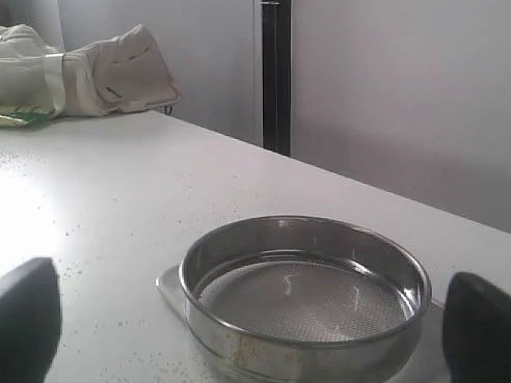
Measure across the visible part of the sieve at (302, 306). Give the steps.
Physical size ≈ 19.2 cm
Edges: (186, 306), (427, 306)
Size in pixels = 427 − 186 = 241 px
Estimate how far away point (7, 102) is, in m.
1.22
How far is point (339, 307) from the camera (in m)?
0.48
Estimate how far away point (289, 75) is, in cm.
147.9
